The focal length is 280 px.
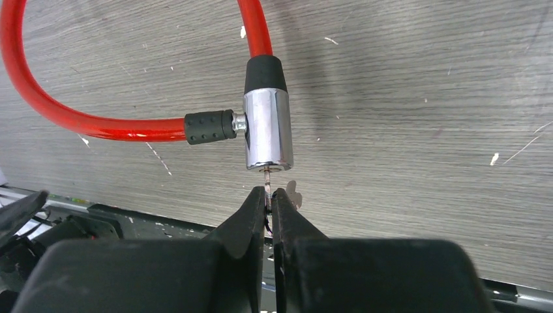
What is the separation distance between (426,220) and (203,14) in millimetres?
227

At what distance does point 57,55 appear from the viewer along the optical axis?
0.312m

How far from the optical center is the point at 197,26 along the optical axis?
0.721 ft

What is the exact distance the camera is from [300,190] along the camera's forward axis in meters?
0.243

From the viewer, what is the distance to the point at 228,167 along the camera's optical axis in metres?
0.269

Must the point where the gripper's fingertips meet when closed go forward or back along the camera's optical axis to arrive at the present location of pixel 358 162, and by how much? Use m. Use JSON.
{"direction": "forward", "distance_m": 0.059}

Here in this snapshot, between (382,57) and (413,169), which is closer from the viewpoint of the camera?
(382,57)

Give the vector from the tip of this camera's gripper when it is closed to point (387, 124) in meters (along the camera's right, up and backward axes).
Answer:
(0.079, 0.042, -0.039)

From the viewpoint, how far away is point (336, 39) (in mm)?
180

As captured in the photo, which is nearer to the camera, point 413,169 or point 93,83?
point 413,169

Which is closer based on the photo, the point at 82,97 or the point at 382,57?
the point at 382,57

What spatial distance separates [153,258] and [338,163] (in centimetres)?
19.5

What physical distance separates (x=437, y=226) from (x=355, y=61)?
0.431 ft

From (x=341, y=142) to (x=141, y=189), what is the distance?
0.259 metres

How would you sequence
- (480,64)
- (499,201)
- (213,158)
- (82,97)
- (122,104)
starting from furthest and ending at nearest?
(82,97), (122,104), (213,158), (499,201), (480,64)

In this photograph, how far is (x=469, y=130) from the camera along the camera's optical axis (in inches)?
6.63

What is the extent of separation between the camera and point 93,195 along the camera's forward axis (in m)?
0.410

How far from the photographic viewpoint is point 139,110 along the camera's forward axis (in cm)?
28.9

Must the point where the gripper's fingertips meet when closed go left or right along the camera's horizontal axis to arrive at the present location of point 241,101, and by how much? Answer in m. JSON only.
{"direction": "left", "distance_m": 0.023}

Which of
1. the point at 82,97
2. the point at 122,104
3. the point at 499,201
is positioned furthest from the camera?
the point at 82,97

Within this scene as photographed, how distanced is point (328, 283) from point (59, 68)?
40.1cm

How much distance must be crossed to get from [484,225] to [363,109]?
0.113 metres

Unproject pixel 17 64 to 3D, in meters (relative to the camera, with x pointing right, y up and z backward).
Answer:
(-0.152, 0.057, -0.166)

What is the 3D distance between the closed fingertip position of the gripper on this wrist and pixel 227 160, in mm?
123

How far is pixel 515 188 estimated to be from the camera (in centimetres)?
17.1

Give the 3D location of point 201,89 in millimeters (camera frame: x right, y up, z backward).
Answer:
(-62, 62, -244)

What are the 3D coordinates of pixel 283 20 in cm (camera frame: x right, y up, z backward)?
(0.7, 9.4, -19.0)
